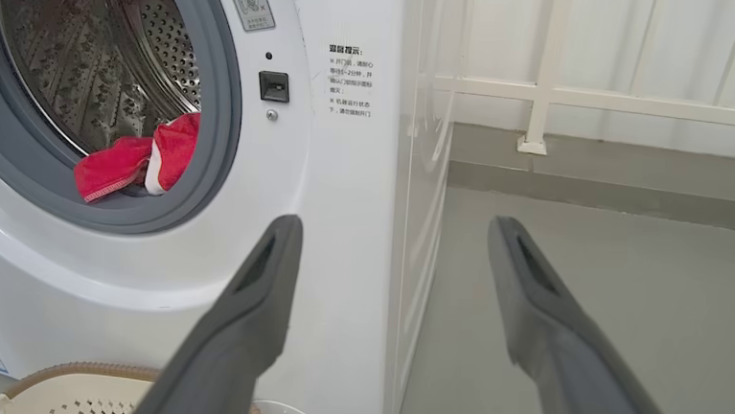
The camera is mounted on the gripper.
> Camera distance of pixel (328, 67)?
About 11.9 in.
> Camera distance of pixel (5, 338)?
About 23.5 in.
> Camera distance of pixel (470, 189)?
About 47.2 in.
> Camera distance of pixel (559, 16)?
About 42.0 in.
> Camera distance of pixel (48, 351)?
About 22.8 in.
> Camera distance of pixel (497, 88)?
About 47.7 in.
